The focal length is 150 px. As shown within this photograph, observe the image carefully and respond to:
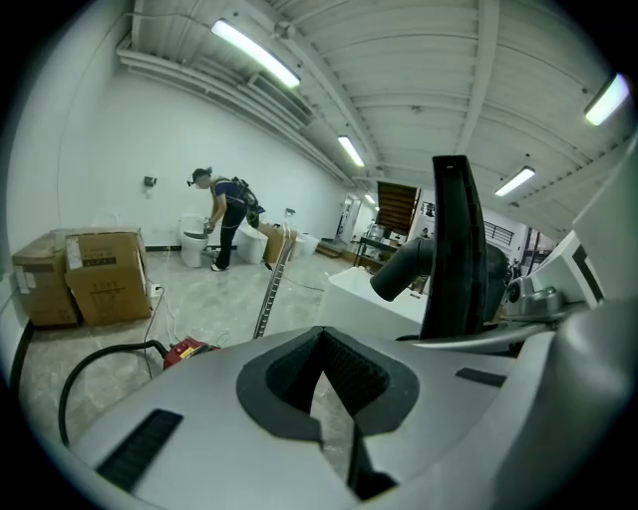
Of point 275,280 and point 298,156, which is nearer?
point 275,280

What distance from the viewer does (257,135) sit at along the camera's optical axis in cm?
222.0

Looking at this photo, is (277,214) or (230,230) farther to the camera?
(277,214)

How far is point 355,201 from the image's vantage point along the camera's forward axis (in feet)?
16.520

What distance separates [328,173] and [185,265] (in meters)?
4.107

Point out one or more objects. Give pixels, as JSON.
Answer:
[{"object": "red vacuum cleaner", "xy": [184, 350]}]

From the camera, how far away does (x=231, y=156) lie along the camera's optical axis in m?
2.034

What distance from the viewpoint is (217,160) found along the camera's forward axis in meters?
1.887

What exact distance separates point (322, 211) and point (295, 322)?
12.226 feet

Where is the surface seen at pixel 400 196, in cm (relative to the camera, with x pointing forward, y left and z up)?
(429.4, -250.2, 176.8)

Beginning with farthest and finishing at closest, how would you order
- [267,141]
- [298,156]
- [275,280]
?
1. [298,156]
2. [267,141]
3. [275,280]

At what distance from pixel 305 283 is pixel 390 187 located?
407.6 cm

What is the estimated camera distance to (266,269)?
2.330 metres

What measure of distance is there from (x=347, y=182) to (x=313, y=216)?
1.662m

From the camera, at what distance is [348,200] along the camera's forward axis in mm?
5084

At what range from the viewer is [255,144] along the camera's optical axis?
7.440ft

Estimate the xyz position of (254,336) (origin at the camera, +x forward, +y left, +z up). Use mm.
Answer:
(418, 209, -265)

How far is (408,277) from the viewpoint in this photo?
142 mm
